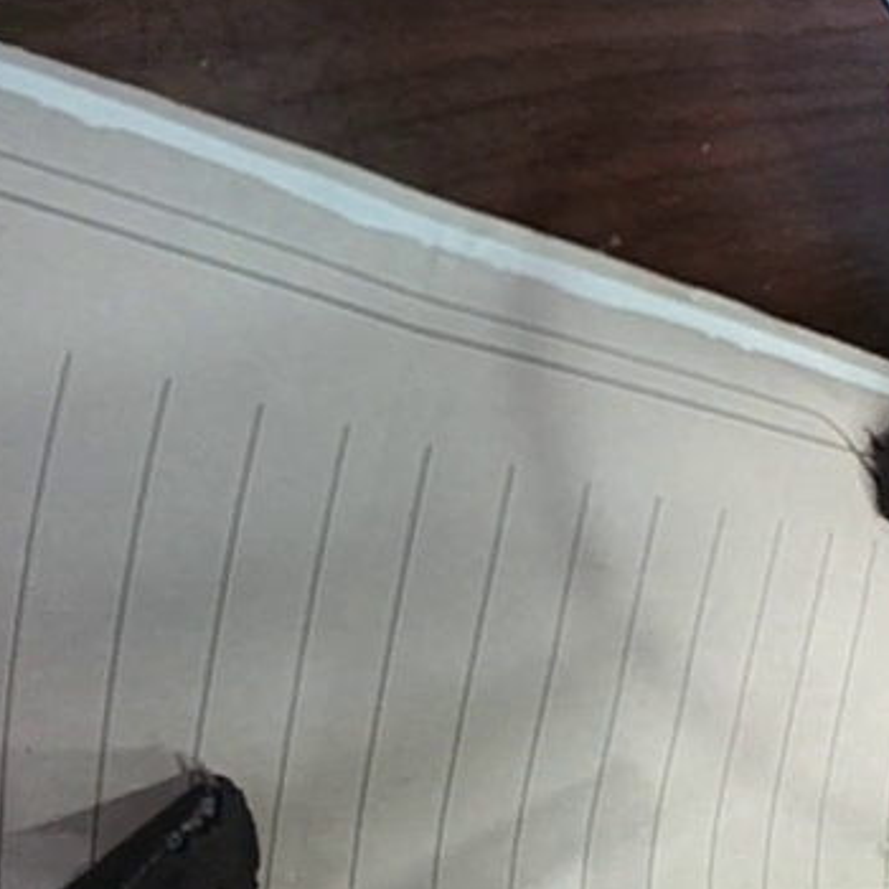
[request] Along the approach vector, what's the offset from the TCP to the lined letter @ (374, 600)?
[reply] 0.022 metres
[request] I'm aiming for the lined letter @ (374, 600): left or right from here?
A: right B: left
[reply] B
[request] Along the gripper frame's vertical axis, how far is the lined letter @ (374, 600) from where the gripper points?
[reply] up by 0.019 metres
